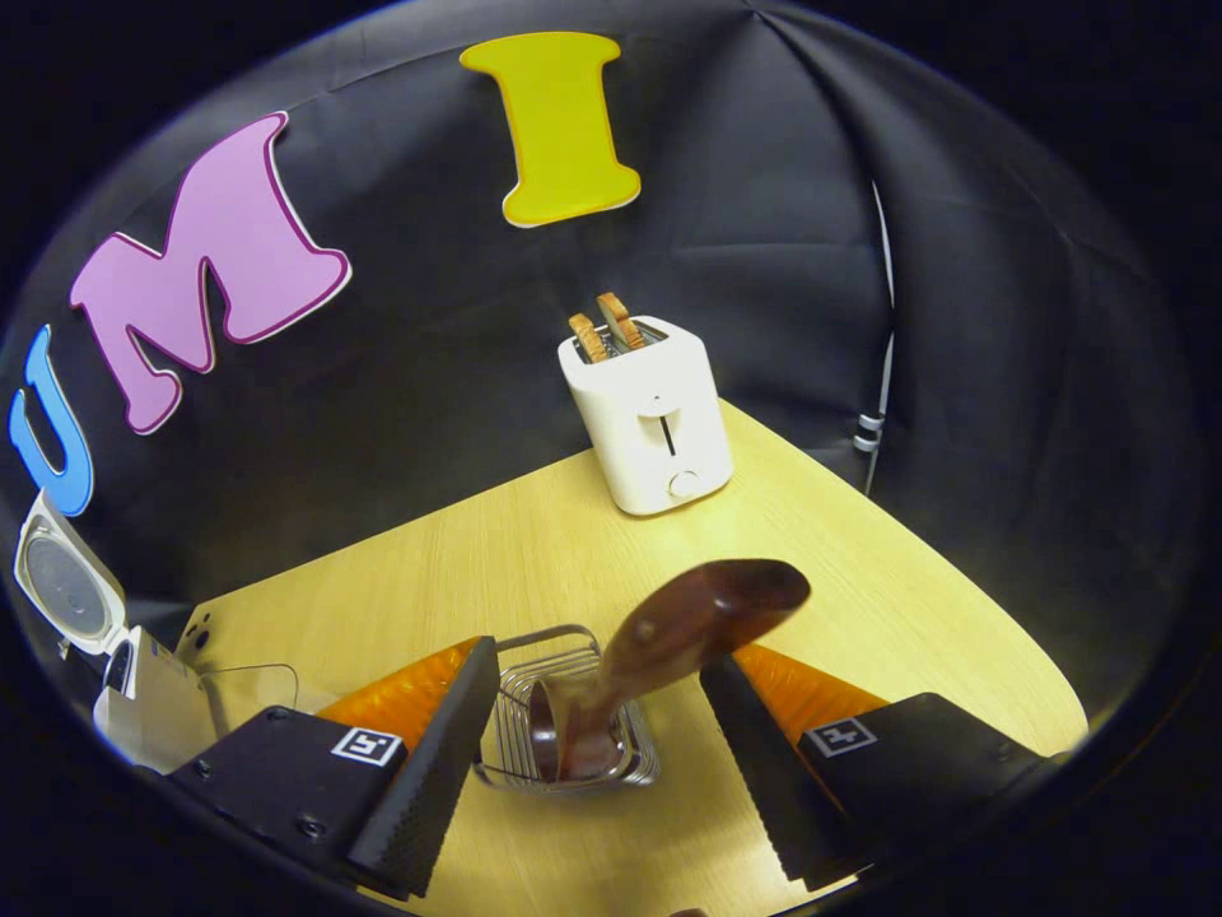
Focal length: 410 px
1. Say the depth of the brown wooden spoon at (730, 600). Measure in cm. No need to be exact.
7 cm
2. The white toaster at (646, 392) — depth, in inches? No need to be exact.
12 in
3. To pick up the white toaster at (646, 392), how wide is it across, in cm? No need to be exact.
11 cm
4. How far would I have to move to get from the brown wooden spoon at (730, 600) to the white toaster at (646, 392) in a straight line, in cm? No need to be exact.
26 cm
